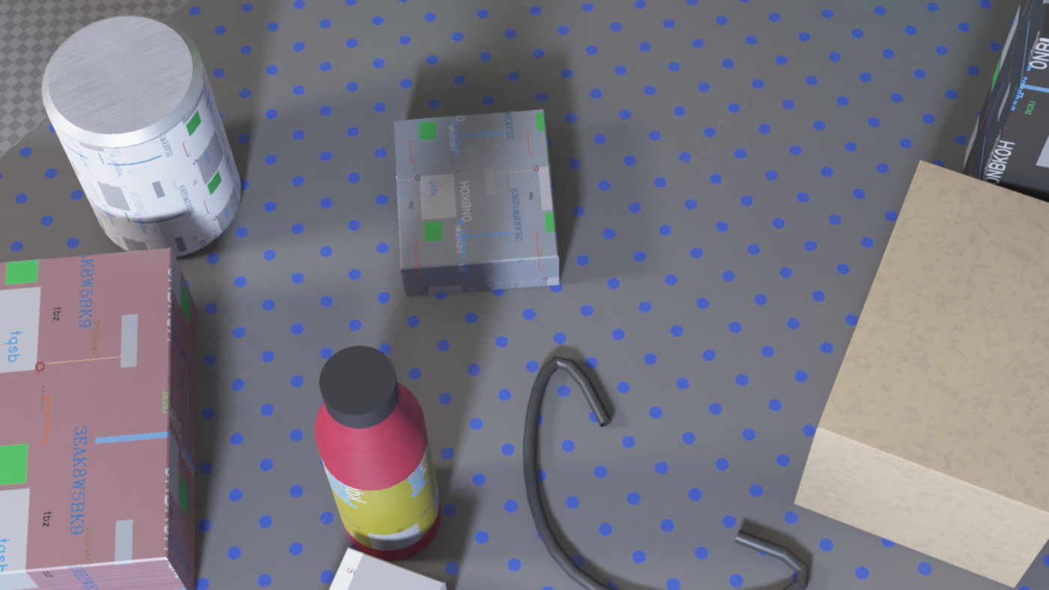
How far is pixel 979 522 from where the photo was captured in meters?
0.73

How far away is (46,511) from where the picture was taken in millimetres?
739

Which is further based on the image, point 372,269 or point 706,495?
point 372,269

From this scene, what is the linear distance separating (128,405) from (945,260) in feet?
1.20

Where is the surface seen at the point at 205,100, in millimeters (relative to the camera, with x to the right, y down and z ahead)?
(-147, -90, 795)

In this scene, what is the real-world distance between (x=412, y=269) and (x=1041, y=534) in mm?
312

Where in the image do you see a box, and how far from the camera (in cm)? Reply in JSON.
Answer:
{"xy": [475, 203], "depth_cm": 84.2}

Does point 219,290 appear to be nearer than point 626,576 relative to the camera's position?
No

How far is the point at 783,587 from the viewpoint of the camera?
0.78m

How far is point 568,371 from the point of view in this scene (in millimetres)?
825

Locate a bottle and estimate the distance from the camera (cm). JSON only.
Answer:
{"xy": [377, 455], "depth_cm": 68.9}

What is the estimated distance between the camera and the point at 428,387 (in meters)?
0.83

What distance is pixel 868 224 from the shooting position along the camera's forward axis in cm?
86.5

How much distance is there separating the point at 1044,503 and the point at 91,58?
462mm

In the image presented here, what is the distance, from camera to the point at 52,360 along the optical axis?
0.77 meters

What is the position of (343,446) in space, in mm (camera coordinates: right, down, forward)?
(-72, 61, 688)

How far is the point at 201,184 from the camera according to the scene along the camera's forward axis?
0.82 m

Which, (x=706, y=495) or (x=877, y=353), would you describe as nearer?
(x=877, y=353)

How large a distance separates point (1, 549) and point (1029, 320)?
1.479 ft
